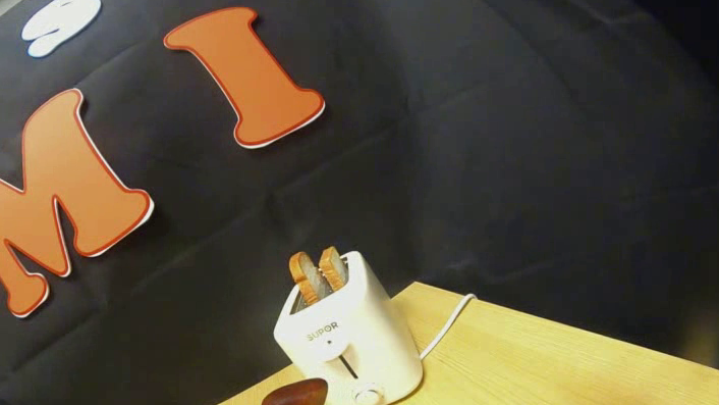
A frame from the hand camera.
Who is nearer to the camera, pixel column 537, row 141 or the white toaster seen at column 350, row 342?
The white toaster seen at column 350, row 342
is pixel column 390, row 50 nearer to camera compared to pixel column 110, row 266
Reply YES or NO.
NO
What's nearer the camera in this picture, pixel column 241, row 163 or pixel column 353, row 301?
Pixel column 353, row 301
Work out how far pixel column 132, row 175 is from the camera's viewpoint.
409 millimeters
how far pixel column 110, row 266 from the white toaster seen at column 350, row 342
392 millimeters
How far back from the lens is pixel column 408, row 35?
545 millimeters
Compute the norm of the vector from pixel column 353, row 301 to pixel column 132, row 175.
386 millimeters
